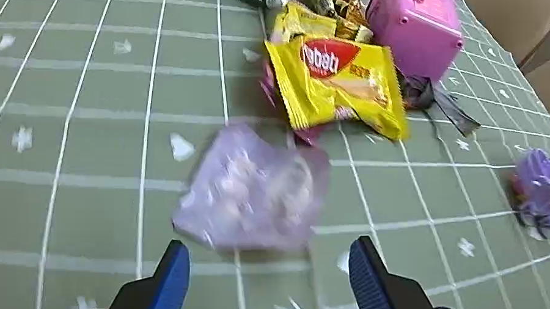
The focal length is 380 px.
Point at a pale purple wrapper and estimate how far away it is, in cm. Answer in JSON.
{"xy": [253, 190], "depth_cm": 21.3}
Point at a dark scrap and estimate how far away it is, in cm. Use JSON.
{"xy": [436, 99], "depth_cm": 30.0}
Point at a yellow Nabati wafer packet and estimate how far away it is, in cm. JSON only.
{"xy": [338, 87], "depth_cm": 25.2}
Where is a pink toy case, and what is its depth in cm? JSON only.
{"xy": [418, 25], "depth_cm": 27.9}
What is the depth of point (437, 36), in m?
0.281
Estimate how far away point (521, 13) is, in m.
0.847
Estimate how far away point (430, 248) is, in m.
0.225
